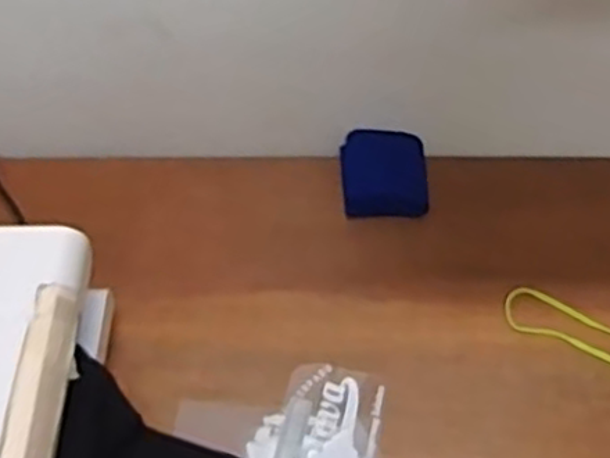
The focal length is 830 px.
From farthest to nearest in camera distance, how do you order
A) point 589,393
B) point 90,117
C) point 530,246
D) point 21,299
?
point 90,117 → point 530,246 → point 589,393 → point 21,299

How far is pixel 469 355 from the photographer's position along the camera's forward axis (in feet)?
3.12

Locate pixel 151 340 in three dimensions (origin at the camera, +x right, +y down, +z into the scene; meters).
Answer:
(-0.166, 0.122, 0.951)

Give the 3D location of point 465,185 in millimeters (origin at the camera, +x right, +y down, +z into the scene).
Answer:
(220, -60, 1112)

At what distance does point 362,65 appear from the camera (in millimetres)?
1129

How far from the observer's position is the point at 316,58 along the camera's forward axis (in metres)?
1.13

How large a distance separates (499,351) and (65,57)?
26.22 inches

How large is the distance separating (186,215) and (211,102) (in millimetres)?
177

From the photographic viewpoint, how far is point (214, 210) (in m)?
1.07

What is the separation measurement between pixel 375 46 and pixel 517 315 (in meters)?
0.41

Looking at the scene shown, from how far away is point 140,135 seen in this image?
3.797ft

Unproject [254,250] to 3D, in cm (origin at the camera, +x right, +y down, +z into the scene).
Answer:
(-5.9, 2.5, 102.8)

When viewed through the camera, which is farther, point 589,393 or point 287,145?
point 287,145

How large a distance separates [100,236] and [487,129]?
0.53m

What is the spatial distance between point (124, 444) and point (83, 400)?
5.9cm

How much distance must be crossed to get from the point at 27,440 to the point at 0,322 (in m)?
0.11

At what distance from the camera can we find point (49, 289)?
2.607ft

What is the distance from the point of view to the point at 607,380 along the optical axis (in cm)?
93.2

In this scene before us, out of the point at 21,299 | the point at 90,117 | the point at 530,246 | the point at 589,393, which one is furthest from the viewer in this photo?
the point at 90,117

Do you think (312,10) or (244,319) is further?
(312,10)

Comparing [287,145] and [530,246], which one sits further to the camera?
[287,145]

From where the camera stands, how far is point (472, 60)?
110.8 centimetres

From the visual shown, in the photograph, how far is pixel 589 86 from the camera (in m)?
1.10
